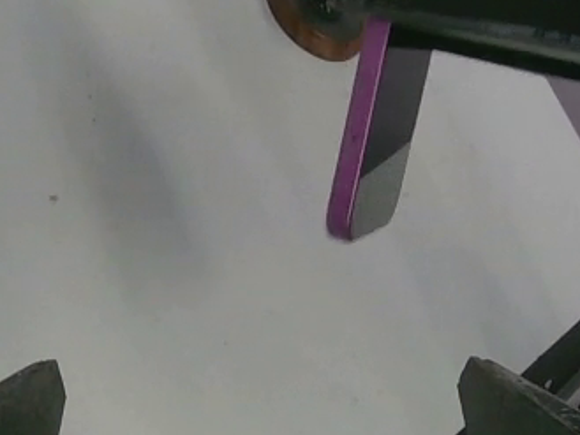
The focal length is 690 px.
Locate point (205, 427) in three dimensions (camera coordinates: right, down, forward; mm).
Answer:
(-46, 115, 366)

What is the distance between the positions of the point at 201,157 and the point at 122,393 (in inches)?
6.21

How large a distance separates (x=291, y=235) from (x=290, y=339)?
7.0cm

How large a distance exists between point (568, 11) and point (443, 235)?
0.361 meters

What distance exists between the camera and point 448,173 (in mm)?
564

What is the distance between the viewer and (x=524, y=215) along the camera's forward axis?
600mm

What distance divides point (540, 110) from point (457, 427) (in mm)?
346

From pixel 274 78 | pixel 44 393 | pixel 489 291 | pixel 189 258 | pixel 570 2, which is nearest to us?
pixel 44 393

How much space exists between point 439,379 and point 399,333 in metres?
0.045

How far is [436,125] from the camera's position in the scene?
1.896 feet

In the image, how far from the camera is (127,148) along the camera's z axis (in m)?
0.407

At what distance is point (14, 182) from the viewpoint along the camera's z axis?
36.1 cm

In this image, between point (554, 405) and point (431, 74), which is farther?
point (431, 74)

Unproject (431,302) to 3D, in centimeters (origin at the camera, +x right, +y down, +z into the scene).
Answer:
(10.2, 6.2, 49.8)

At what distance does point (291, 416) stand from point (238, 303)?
74 millimetres

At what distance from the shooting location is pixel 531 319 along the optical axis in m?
0.555

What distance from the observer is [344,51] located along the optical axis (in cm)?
53.7

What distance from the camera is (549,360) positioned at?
1.818 feet

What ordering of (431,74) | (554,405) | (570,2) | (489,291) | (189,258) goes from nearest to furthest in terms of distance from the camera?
(554,405)
(570,2)
(189,258)
(489,291)
(431,74)

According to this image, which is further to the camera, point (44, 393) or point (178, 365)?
point (178, 365)

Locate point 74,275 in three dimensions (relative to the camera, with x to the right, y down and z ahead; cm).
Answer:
(-11.4, 3.1, 35.9)

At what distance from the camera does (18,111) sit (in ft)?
1.238

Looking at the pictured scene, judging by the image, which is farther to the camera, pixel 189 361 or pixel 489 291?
pixel 489 291
